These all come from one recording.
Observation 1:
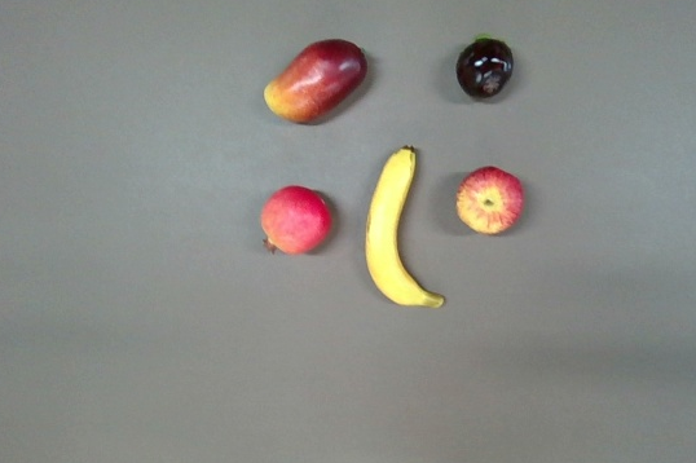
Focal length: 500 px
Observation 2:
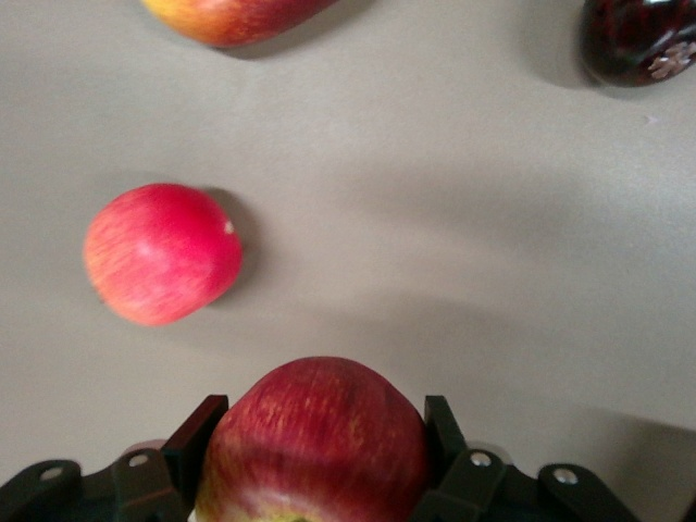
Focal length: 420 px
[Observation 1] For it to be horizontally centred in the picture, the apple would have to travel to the left.
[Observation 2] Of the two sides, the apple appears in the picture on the left.
